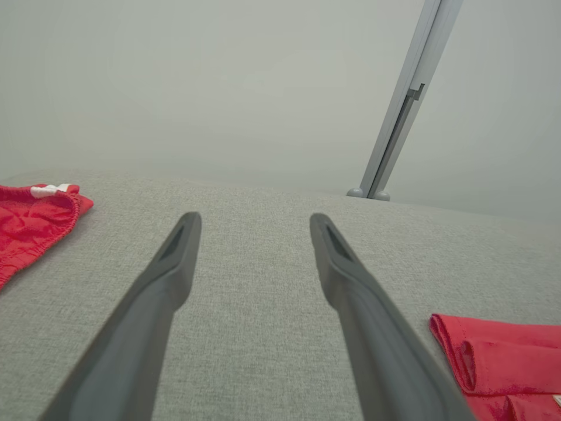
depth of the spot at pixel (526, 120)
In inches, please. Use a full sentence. Along the camera's viewing axis, the spot at pixel (526, 120) is 25.2 in out.
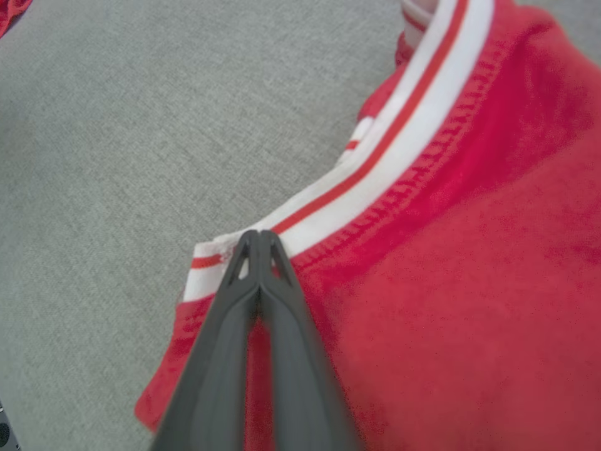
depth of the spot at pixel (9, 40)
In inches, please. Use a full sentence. Along the camera's viewing axis, the spot at pixel (9, 40) is 8.0 in out.
